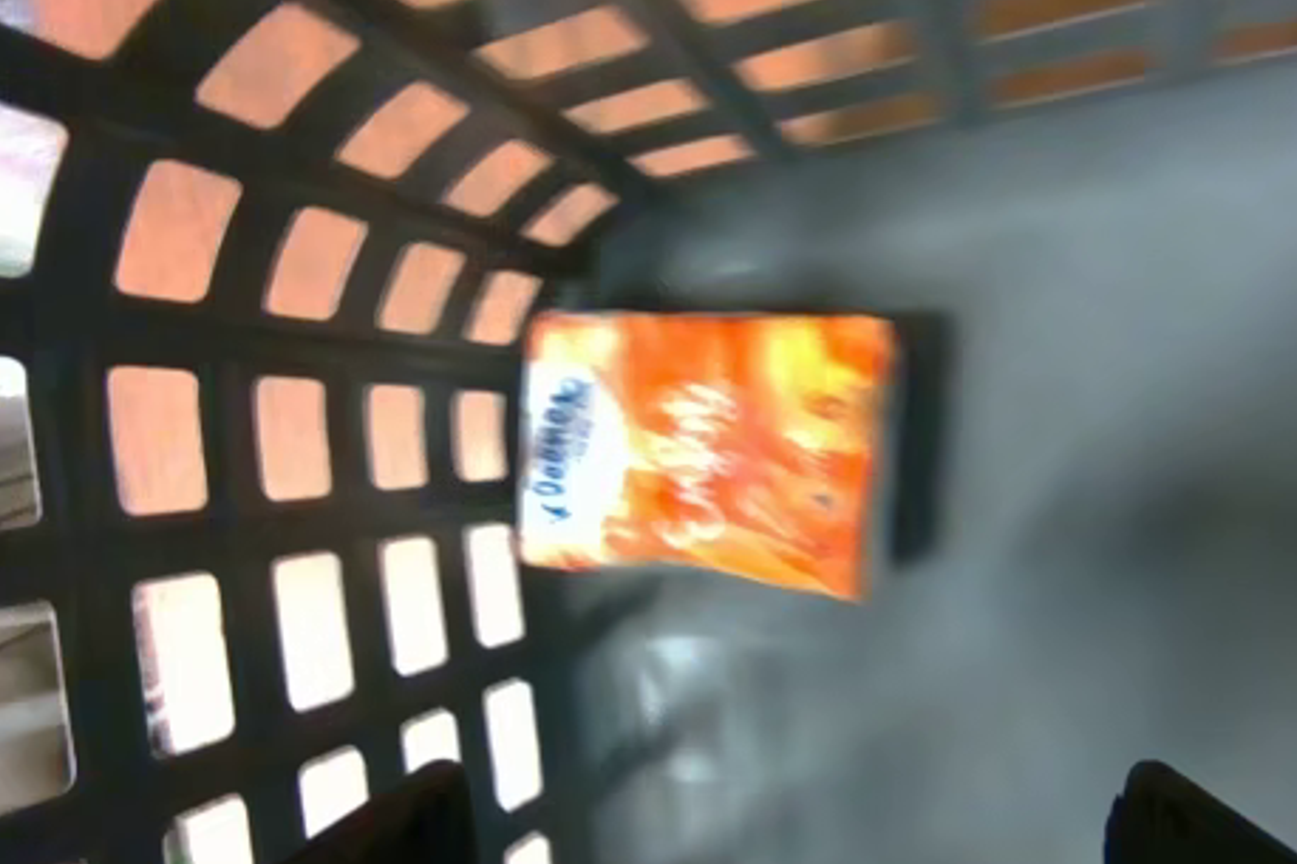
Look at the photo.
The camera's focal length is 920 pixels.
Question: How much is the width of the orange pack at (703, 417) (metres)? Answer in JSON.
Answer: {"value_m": 0.047}

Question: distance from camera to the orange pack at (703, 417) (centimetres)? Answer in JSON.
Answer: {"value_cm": 17.6}

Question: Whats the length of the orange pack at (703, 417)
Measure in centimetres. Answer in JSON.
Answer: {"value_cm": 7.2}

